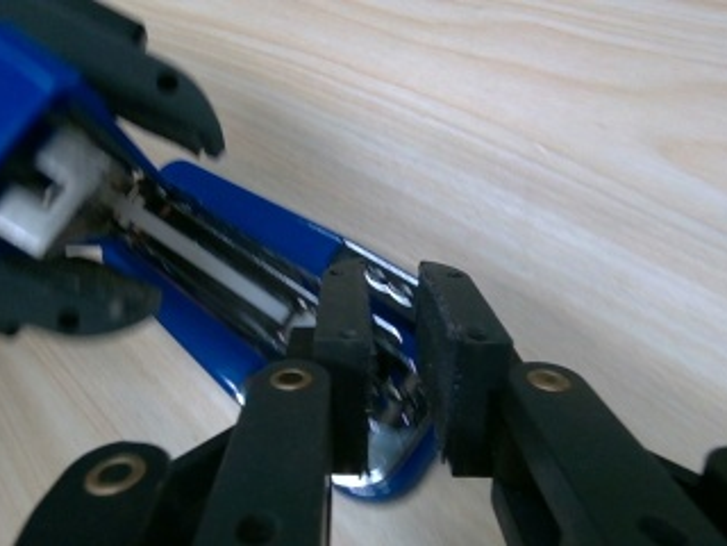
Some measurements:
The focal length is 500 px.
**Question:** Work out how far pixel (x=171, y=410) is from the camera's viewpoint.
**Answer:** I'd estimate 154 mm.

**Question:** Work out how far pixel (x=110, y=285) is from the camera's viewpoint.
**Answer:** I'd estimate 75 mm.

**Question:** Work out how far pixel (x=553, y=155) is from the camera's viewpoint.
**Answer:** I'd estimate 147 mm.

**Question:** Work out how far pixel (x=182, y=44) is from the camera's viewpoint.
**Answer:** I'd estimate 220 mm.

**Question:** Work out how far pixel (x=153, y=78) is from the camera's viewpoint.
**Answer:** I'd estimate 72 mm.

**Question:** Work out how far pixel (x=485, y=403) is from the camera's viewpoint.
**Answer:** I'd estimate 66 mm.

